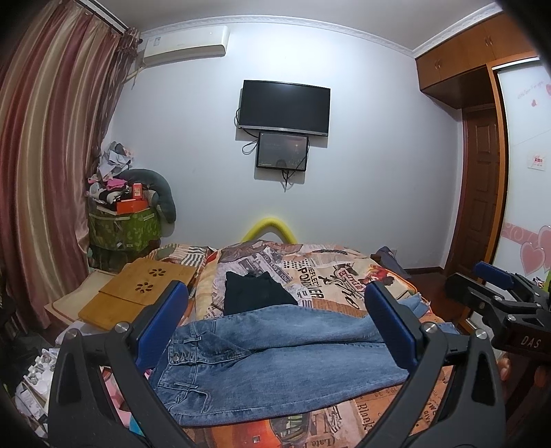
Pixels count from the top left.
What is the distance between the camera and point (225, 89)?

Approximately 1.52 m

Is point (314, 110) less than 2 m away from where the picture was taken? Reply YES or NO.

YES

Estimate the distance between the camera and point (208, 350).

Approximately 0.41 m

Is point (396, 92) nearer the camera than point (129, 211) is? Reply YES or NO.

NO

Depth check: is point (353, 216) in front of point (251, 118) from the camera's point of view? Reply YES or NO.

NO

Length of the straight line joining point (225, 89) and point (251, 118)?

Approximately 0.39 m

